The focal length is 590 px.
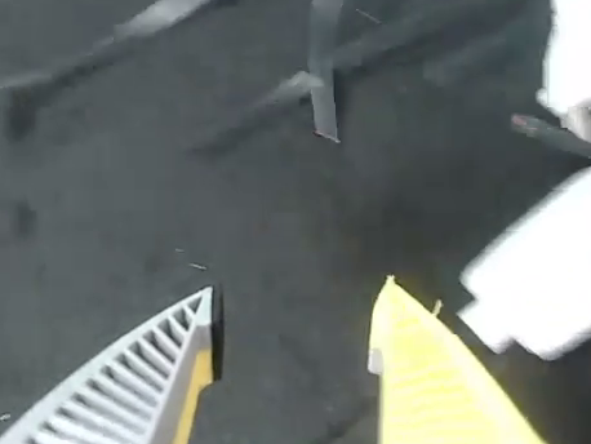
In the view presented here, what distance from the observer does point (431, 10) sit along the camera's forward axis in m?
0.194

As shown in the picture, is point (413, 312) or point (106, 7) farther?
point (106, 7)

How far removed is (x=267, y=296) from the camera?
0.195m

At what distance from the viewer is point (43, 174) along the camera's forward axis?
213 mm

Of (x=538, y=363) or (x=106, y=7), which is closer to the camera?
(x=538, y=363)

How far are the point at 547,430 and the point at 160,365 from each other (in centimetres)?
12.9

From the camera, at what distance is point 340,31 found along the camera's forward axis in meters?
0.199

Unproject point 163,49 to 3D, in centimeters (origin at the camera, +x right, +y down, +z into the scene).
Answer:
(-4.8, -6.3, 21.0)

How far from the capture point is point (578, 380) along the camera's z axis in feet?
0.586

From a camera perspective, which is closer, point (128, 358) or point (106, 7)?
point (128, 358)

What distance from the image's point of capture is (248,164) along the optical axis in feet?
0.657

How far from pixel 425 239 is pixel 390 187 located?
0.019 meters

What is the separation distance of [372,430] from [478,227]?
7.0cm

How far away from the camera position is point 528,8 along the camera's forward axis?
0.622 ft

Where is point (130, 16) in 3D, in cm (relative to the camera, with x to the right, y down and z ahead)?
(-6.1, -7.7, 21.3)

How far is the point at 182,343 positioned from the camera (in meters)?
0.108

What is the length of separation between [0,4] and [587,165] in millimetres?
219
